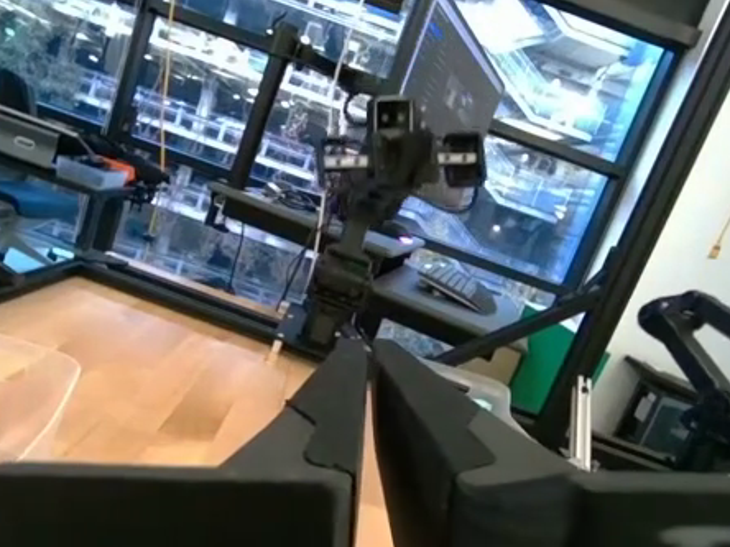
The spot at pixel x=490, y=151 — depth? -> 355cm
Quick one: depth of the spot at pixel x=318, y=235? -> 114cm
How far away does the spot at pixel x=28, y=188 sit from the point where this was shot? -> 269cm
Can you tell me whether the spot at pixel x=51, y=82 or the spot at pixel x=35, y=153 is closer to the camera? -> the spot at pixel x=35, y=153
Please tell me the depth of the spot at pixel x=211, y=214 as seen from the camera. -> 127cm
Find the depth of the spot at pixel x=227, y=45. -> 338cm
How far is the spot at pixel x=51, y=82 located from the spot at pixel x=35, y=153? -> 194cm
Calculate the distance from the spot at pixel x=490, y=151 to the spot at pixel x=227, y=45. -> 185cm
